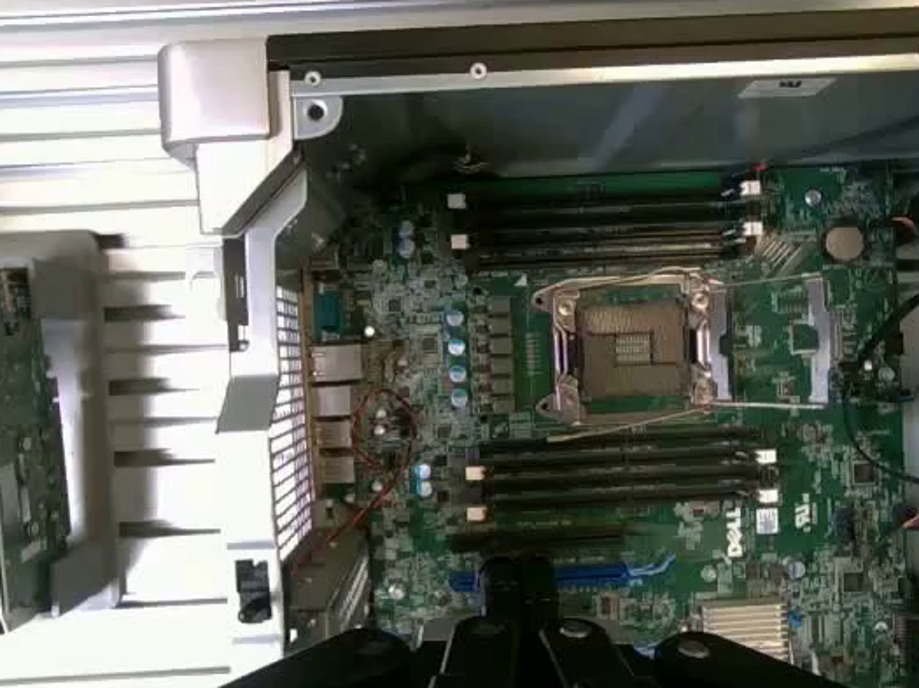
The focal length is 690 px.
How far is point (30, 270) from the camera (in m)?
0.331
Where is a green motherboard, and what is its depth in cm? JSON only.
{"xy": [433, 387], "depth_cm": 35.9}
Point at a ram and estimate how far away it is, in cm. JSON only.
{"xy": [20, 422], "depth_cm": 31.7}
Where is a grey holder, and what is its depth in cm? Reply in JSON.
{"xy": [84, 557], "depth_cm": 36.1}
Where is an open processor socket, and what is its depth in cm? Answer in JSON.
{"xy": [632, 351], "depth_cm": 35.7}
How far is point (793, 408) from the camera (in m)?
0.359
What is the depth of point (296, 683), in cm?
9.0
